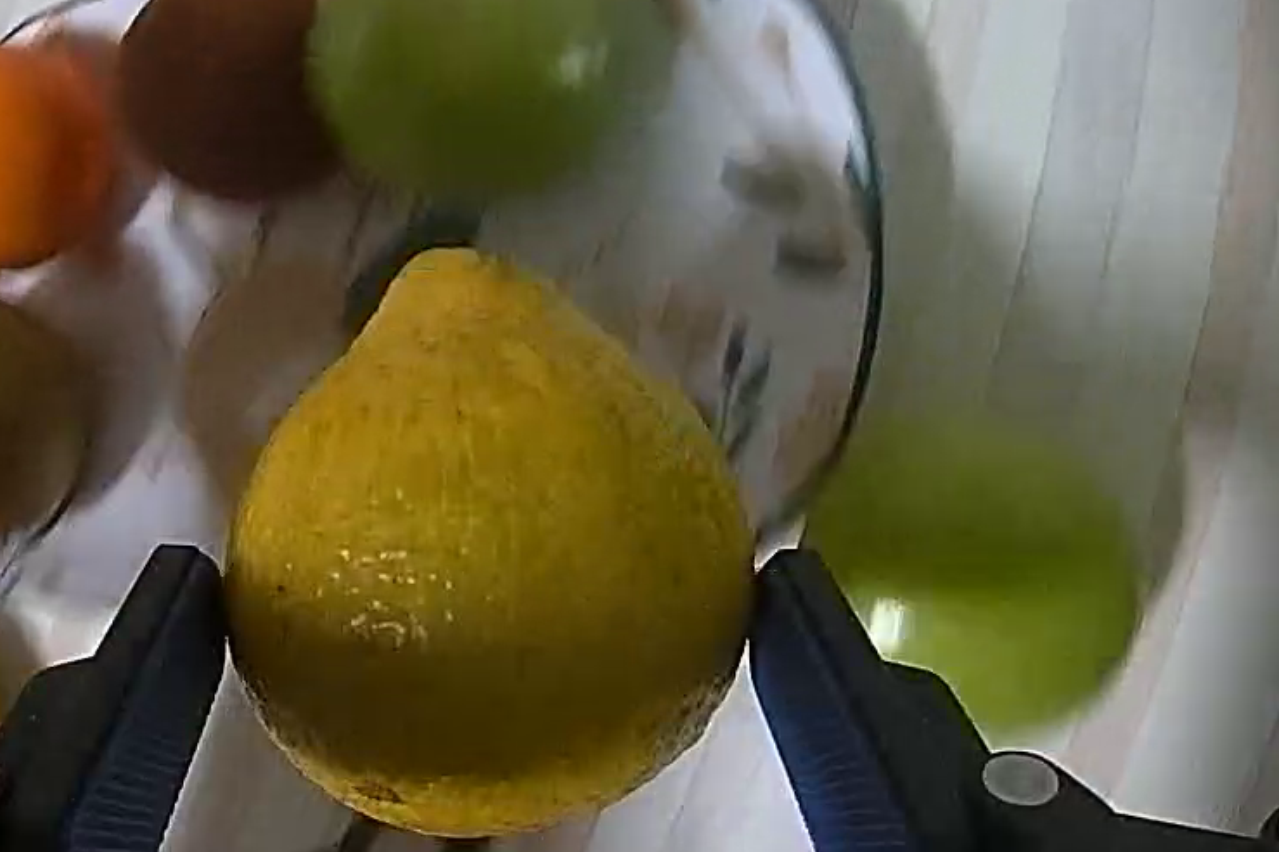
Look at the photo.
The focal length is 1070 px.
In the camera image, the green fruit @ (975, 549) is absent from which side of the yellow fruit @ (485, 541): left or right? left
Which side of the frame should the arm head for if it wants to touch the green fruit @ (975, 549): left or right? right
